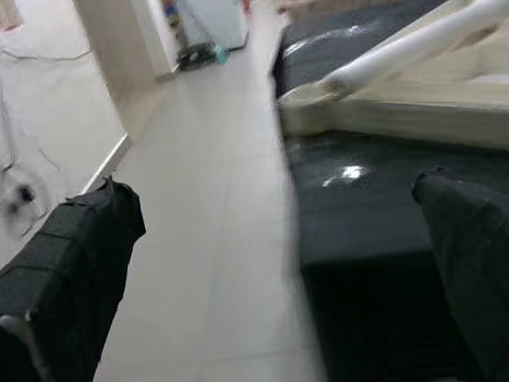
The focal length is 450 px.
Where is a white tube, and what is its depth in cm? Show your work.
Position in the image: (463, 27)
Edges: (409, 33), (422, 59)
Apparent span = √((422 - 409)² + (59 - 33)²) = 29 px
True span ≈ 2.7 cm
Distance from the camera = focal length · true span / apparent span = 450 · 2.7 / 29 = 41.9 cm
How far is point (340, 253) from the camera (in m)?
0.268
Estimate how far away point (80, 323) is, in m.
0.072
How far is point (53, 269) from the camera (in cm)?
6.7
